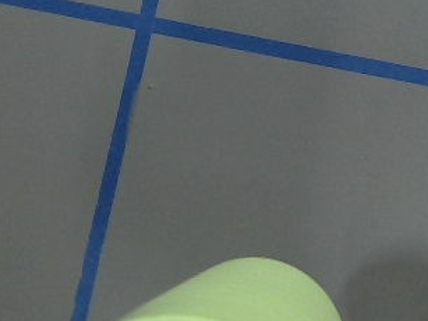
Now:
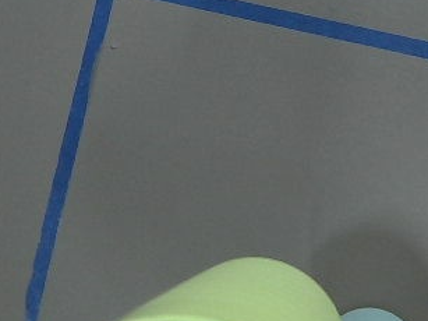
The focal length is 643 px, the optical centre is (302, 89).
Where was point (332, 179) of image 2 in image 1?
[364, 209]
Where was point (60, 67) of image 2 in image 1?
[100, 107]
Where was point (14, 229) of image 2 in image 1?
[59, 263]
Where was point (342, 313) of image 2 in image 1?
out of view
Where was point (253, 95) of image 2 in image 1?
[285, 130]
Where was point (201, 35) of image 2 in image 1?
[235, 73]
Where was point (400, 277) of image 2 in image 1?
out of view
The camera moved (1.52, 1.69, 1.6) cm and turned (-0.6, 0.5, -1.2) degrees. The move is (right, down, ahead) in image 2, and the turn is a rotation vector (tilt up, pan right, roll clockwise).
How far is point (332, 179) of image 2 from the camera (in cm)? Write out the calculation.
In image 1: (364, 209)
Lens distortion: small
Corrected for the turn = (364, 209) rotated by (0.6, -0.5, 1.2) degrees = (356, 203)
Shift in x = 356 - 332 = 24 px
Pixels from centre = 356 - 302 = 54 px
Depth = (focal length · move right - pixels from centre · move ahead) / shift = (643 · 1.52 - 54 · 1.6) / 24 = (977.36 - 86.4) / 24 = 890.96 / 24 = 37.1 cm
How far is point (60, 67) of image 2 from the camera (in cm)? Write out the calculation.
In image 1: (100, 107)
Lens distortion: small
Corrected for the turn = (100, 107) rotated by (0.6, -0.5, 1.2) degrees = (94, 96)
Shift in x = 94 - 60 = 34 px
Pixels from centre = 94 - 302 = -208 px
Depth = (focal length · move right - pixels from centre · move ahead) / shift = (643 · 1.52 - (-208) · 1.6) / 34 = (977.36 - (-332.8)) / 34 = 1310.16 / 34 = 38.5 cm
